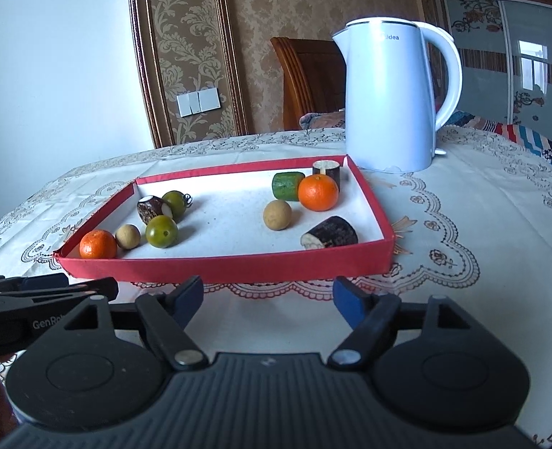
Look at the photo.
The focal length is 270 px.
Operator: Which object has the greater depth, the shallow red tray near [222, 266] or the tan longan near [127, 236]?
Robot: tan longan
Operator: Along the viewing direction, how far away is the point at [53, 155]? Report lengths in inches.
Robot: 33
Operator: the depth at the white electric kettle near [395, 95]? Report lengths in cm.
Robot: 33
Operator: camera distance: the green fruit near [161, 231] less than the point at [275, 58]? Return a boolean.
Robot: true
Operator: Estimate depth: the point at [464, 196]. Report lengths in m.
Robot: 0.28
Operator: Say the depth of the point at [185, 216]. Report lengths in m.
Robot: 0.32
